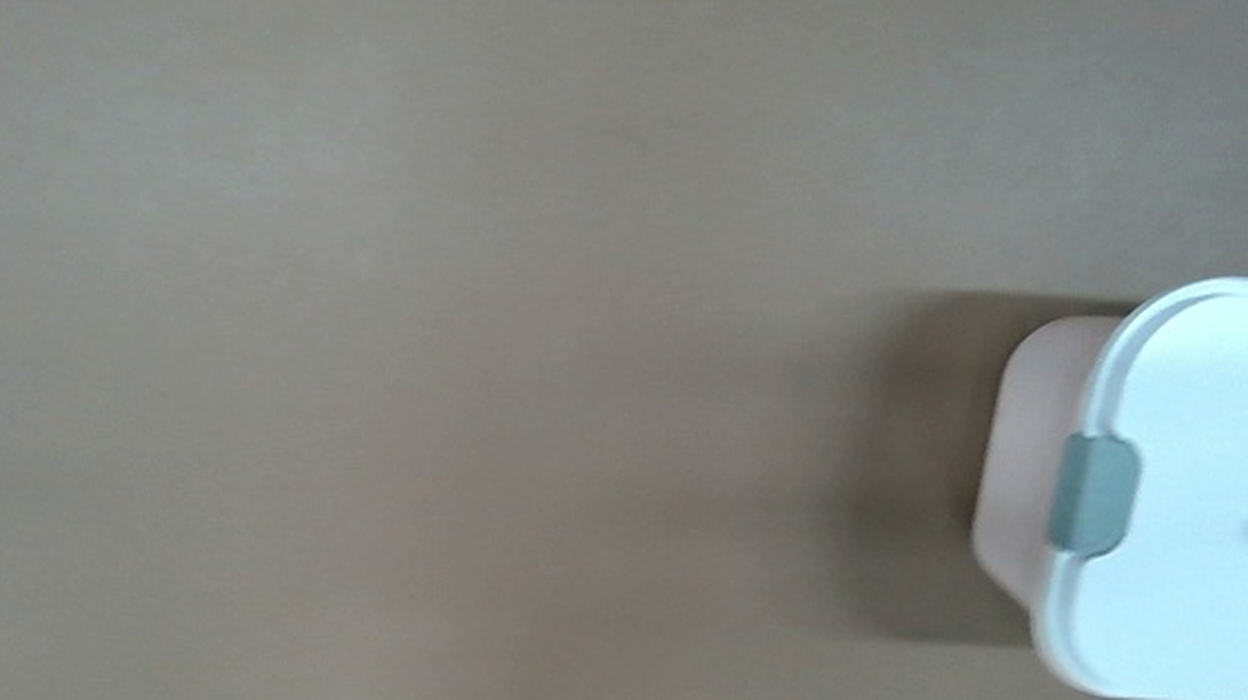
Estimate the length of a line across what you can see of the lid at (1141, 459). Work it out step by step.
Real size ≈ 22.4 cm
Edges: (1141, 306), (1141, 696)
Size in pixels = 696 - 306 = 390 px
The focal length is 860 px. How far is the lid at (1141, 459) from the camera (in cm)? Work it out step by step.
Depth = focal length * real size / size in pixels = 860 * 22.4 / 390 = 49.4 cm
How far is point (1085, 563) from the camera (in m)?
0.466
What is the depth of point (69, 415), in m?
0.591
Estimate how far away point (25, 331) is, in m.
0.576
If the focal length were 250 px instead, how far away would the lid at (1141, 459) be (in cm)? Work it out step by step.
Depth = focal length * real size / size in pixels = 250 * 22.4 / 390 = 14.4 cm
